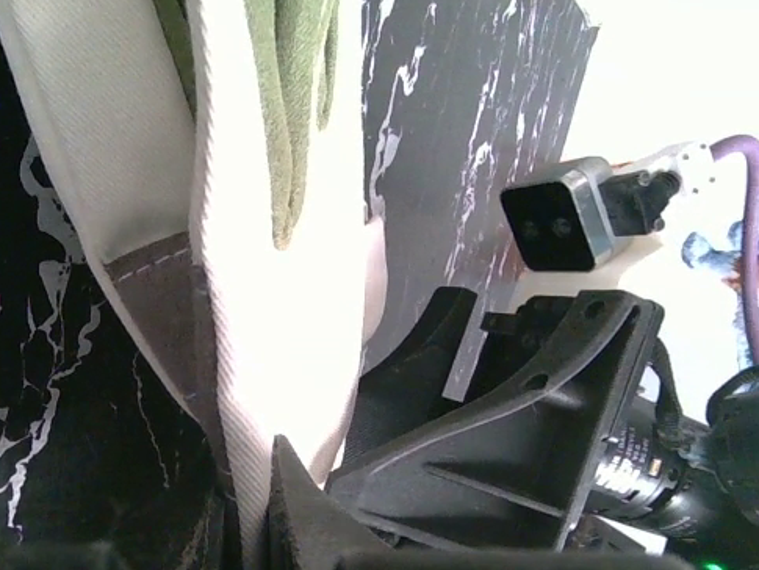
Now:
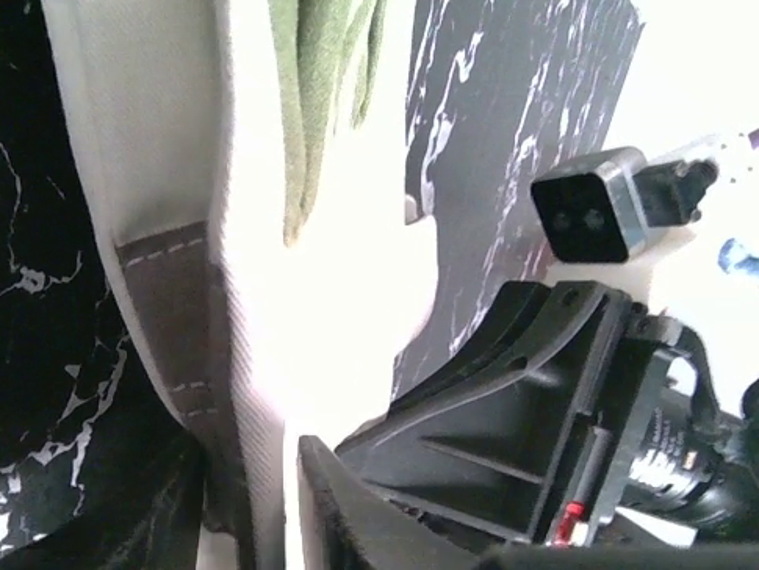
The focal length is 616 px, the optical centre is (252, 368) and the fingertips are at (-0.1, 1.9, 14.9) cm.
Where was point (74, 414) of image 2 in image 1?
[5, 456]
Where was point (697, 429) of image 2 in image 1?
[661, 435]
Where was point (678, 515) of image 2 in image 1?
[646, 522]
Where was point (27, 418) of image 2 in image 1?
out of view
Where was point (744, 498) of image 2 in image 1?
[710, 505]
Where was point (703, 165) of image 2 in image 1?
[666, 175]
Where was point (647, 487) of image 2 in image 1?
[613, 494]
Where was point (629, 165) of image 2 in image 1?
[595, 174]
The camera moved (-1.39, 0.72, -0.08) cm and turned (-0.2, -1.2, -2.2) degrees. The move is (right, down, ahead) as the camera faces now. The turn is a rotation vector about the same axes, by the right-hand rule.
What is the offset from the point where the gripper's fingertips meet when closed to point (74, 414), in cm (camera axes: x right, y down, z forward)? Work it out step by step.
Same point in image 1: (5, 456)
Lens distortion: small
With the camera's turn undone = (5, 456) rotated by (0.2, 1.2, 2.2) degrees = (17, 444)
Disparity in x = 17 - 74 = -57 px
Pixels from centre = 17 - 252 = -235 px
Depth = (focal length * move right - pixels from centre * move ahead) / disparity = (616 * (-1.39) - (-235) * (-0.08)) / (-57) = (-856.24 - 18.8) / (-57) = -875.04 / (-57) = 15.4 cm
Right of the camera = (x - centre x) * depth / focal length = (74 - 252) * 15.4 / 616 = -4.5 cm
Down from the camera = (y - centre y) * depth / focal length = (414 - 368) * 15.4 / 616 = 1.1 cm
From the fingertips = (right, down, depth) - fingertips = (-4.5, 1.1, 15.4) - (-0.1, 1.9, 14.9) = (-4.4, -0.8, 0.5) cm
If I closed now, would that point be between the fingertips? maybe
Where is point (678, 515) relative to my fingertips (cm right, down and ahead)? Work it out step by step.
Same point in image 1: (646, 522)
Lens distortion: too large to triangulate
Depth by eye: about 26.3 cm
Right of the camera: about 18.5 cm
Down from the camera: about 6.4 cm
From the fingertips = (right, down, depth) - fingertips = (18.5, 6.4, 26.3) - (-0.1, 1.9, 14.9) = (18.6, 4.5, 11.4) cm
If I closed now, would that point be between the fingertips? no
